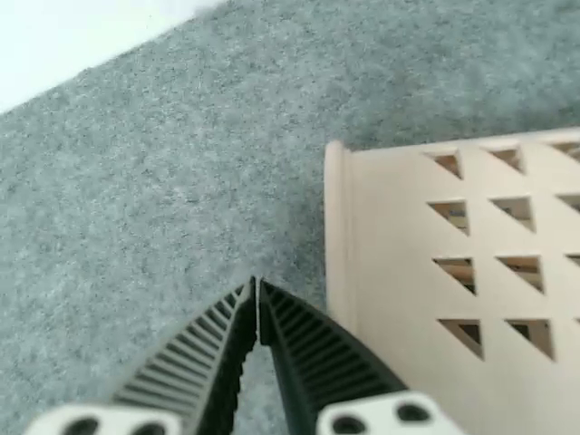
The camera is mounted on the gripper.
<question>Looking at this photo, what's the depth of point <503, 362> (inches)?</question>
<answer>Depth: 4.8 in.</answer>
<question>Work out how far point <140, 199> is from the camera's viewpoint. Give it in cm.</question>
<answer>20.7 cm.</answer>
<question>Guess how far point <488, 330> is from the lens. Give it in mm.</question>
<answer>It's roughly 126 mm from the lens.</answer>
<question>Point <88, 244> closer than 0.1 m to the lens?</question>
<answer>no</answer>
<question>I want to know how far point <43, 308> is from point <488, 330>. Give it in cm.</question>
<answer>Somewhere around 20.0 cm.</answer>
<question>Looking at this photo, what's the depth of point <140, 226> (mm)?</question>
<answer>The depth is 205 mm.</answer>
